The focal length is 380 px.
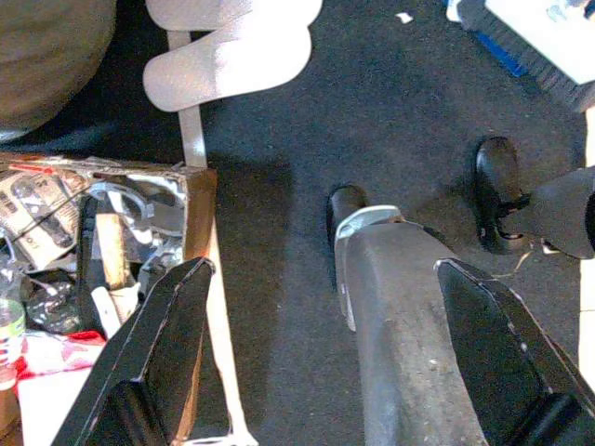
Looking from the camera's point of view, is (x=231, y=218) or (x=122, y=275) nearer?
(x=122, y=275)

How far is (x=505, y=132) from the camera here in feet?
2.004

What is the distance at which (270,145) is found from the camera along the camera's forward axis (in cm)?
61.0

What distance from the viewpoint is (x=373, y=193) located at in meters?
0.625

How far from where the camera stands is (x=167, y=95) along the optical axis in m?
0.583

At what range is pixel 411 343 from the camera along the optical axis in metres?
0.134

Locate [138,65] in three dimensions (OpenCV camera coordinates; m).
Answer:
(-0.252, -0.238, 0.584)

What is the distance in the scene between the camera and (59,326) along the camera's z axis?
1.720 feet

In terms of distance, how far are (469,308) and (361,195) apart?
0.526 meters

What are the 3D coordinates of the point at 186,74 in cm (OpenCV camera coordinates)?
(-17.5, -22.1, 57.8)

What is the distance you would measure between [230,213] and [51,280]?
27.3cm

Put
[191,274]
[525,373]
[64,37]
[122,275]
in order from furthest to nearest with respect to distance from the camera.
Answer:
[122,275] → [64,37] → [191,274] → [525,373]

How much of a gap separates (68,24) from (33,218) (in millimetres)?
258

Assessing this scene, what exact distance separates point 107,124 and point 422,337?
24.07 inches

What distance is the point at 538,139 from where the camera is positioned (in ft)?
2.012

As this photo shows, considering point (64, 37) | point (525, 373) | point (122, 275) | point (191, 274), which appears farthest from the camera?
point (122, 275)

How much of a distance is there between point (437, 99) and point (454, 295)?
0.566 m

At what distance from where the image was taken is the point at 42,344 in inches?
20.56

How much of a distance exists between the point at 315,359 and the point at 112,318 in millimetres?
339

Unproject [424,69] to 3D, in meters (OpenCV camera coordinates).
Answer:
(0.192, -0.234, 0.588)

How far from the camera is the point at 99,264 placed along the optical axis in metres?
0.533

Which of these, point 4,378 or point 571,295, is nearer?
point 4,378

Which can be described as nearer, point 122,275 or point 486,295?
point 486,295
